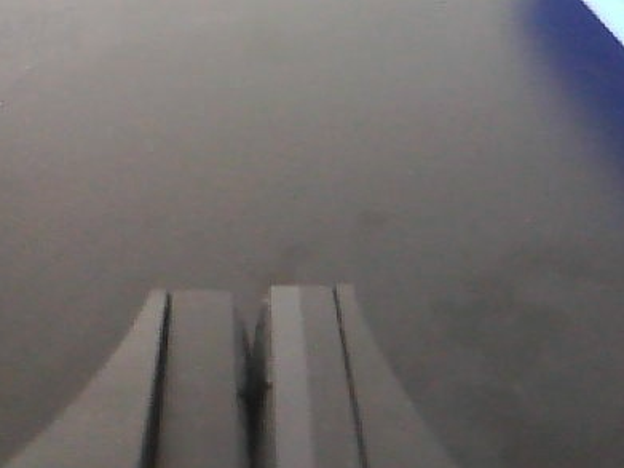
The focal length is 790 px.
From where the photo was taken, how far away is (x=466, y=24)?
422 millimetres

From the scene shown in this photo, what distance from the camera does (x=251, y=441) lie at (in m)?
0.088

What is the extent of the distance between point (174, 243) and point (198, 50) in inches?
6.18

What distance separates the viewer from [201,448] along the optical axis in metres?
0.086

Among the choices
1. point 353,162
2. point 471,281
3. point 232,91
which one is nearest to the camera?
point 471,281

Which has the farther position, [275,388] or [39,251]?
[39,251]

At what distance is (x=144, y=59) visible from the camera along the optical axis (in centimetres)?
42.7

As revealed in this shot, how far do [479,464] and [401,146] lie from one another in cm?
15.1

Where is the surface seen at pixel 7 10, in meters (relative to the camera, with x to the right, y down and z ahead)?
(-0.200, -0.146, 0.494)

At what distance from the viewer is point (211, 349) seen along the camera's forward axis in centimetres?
10.1

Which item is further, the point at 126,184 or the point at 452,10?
the point at 452,10

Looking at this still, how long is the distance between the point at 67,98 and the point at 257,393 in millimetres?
346

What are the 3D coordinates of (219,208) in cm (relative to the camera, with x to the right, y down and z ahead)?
(-3.9, -1.0, 33.0)

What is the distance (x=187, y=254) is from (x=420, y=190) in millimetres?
98

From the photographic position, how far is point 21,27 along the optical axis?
472 mm

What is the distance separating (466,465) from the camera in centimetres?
23.9

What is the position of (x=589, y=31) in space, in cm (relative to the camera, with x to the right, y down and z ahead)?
(14.0, -10.3, 40.3)

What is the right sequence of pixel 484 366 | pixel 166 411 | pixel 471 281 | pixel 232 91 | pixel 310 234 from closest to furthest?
1. pixel 166 411
2. pixel 484 366
3. pixel 471 281
4. pixel 310 234
5. pixel 232 91

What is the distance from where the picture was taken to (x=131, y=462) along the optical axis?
0.077 meters

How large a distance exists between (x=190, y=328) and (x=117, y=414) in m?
0.022

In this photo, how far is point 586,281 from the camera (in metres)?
0.284

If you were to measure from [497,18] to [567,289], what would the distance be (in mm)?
194

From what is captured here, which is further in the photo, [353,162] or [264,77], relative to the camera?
[264,77]
